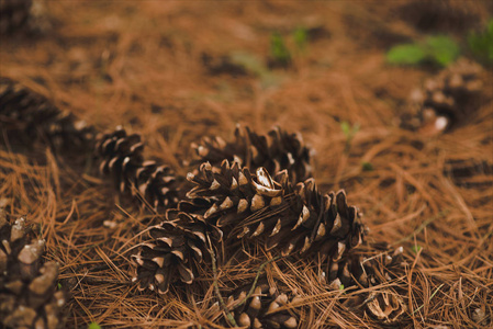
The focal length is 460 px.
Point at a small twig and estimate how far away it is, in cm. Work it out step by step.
Location: (256, 280)
Edge pixels: (235, 307), (276, 256)
Apparent size = √((276 − 235)² + (307 − 256)²) = 65 px
Real size ≈ 3.7 cm
Depth = focal length × real size ÷ apparent size = 460 × 3.7 ÷ 65 = 26.2 cm
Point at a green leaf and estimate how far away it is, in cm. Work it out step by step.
Location: (406, 54)
Edge pixels: (387, 56), (425, 53)
Apparent size = √((425 − 387)² + (56 − 53)²) = 38 px
Real size ≈ 3.7 cm
Depth = focal length × real size ÷ apparent size = 460 × 3.7 ÷ 38 = 44.8 cm
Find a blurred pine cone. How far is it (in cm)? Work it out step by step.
Location: (259, 151)
Edge pixels: (192, 145), (310, 157)
Apparent size = √((310 − 192)² + (157 − 145)²) = 119 px
Real size ≈ 7.7 cm
Depth = focal length × real size ÷ apparent size = 460 × 7.7 ÷ 119 = 29.8 cm
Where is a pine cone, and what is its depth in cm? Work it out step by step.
Location: (276, 211)
Edge pixels: (188, 178), (361, 237)
Apparent size = √((361 − 188)² + (237 − 178)²) = 183 px
Real size ≈ 10.6 cm
Depth = focal length × real size ÷ apparent size = 460 × 10.6 ÷ 183 = 26.6 cm
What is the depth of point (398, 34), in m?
0.485
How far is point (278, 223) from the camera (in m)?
0.258
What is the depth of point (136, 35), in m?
0.452
